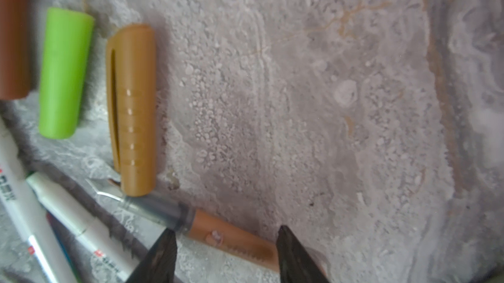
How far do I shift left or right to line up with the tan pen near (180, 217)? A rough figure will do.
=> Left 2 centimetres.
